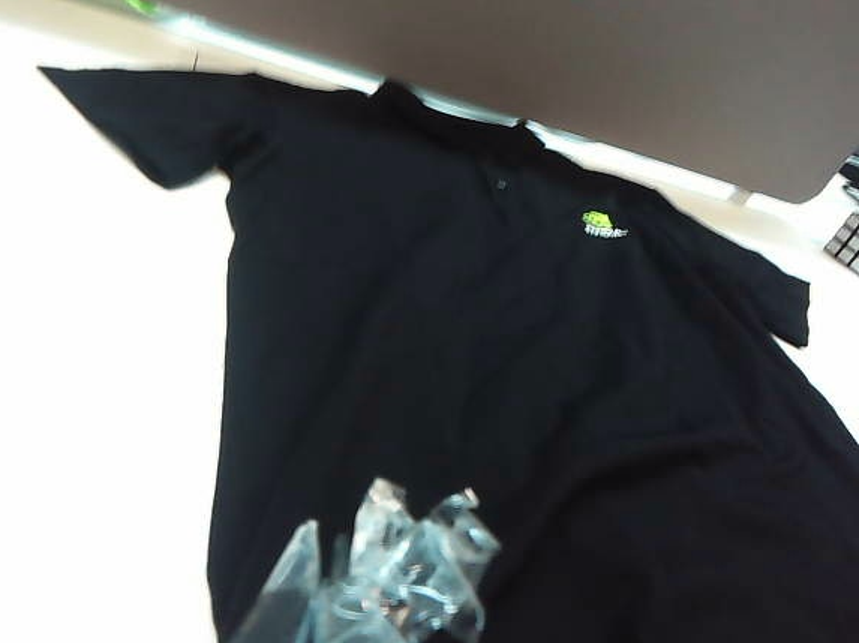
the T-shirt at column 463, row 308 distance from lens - 43.8 cm
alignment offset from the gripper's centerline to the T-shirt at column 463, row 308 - 5.3 cm right, 14.4 cm down
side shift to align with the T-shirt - 5.3 cm right
